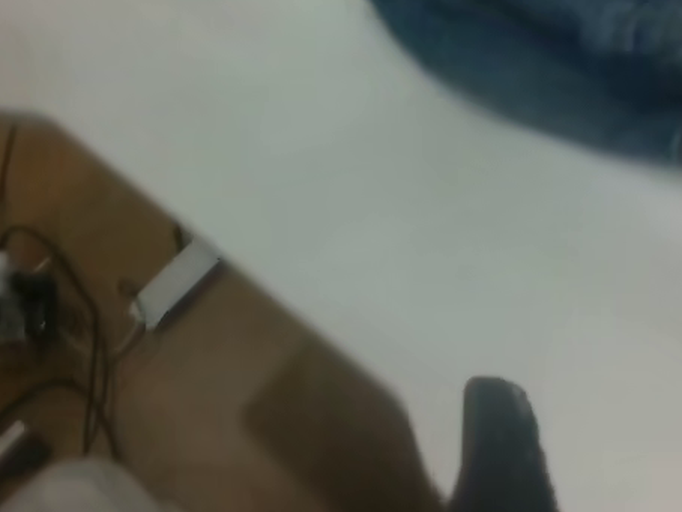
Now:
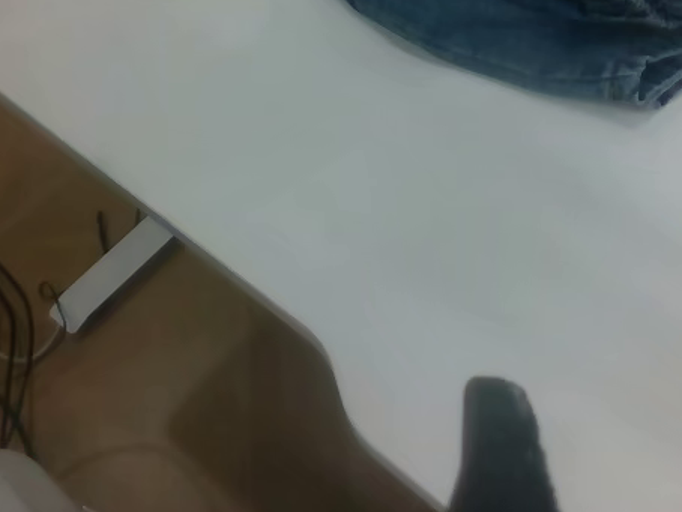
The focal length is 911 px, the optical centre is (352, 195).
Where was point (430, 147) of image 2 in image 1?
[502, 213]
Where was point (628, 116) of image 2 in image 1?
out of view
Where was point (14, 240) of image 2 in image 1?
[93, 239]
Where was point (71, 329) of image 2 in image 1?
[150, 325]
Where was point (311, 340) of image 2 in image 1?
[394, 401]
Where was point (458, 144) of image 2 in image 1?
[530, 210]
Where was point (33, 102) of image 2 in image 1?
[132, 166]
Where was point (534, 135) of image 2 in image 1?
[602, 201]
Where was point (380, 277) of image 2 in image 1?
[457, 341]
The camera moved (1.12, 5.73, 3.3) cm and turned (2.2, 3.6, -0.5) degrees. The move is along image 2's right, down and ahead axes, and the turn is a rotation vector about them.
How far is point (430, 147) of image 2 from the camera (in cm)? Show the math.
In image 1: (502, 213)
Lens distortion: small
Without the rotation = (502, 213) rotated by (-2.2, -3.6, 0.5) degrees = (444, 249)
Shift in y = 249 - 147 = 102 px
Pixels from centre = 249 - 195 = 54 px
Depth = (focal length * move down - pixels from centre * move ahead) / shift = (911 * 5.73 - 54 * 3.3) / 102 = (5220.03 - 178.2) / 102 = 5041.83 / 102 = 49.4 cm
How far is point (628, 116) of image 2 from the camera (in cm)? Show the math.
In image 1: out of view, so can't triangulate
Estimated depth: about 49.7 cm
